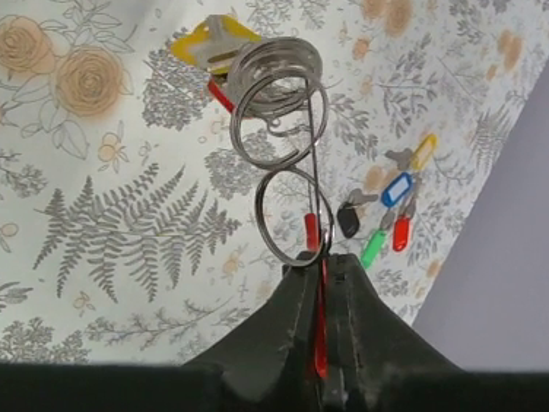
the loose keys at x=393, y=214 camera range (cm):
62
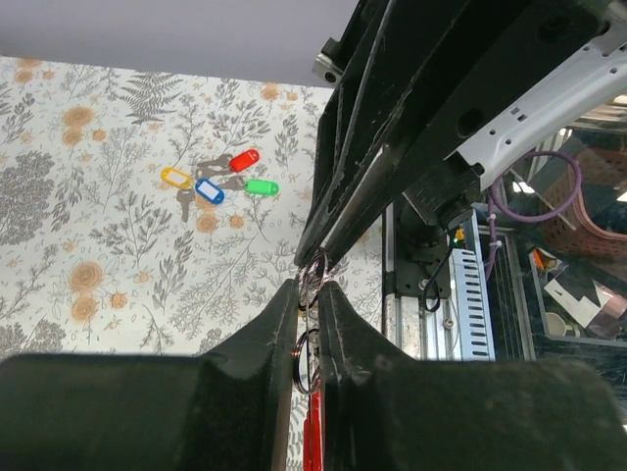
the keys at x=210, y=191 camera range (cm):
53
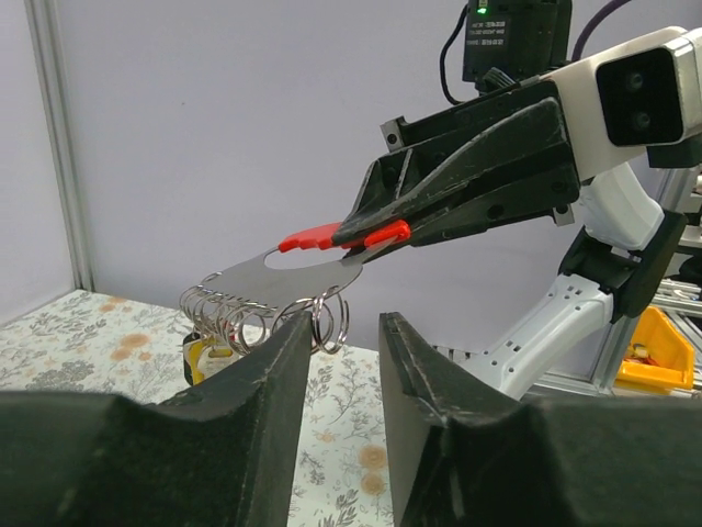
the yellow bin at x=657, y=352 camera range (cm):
79
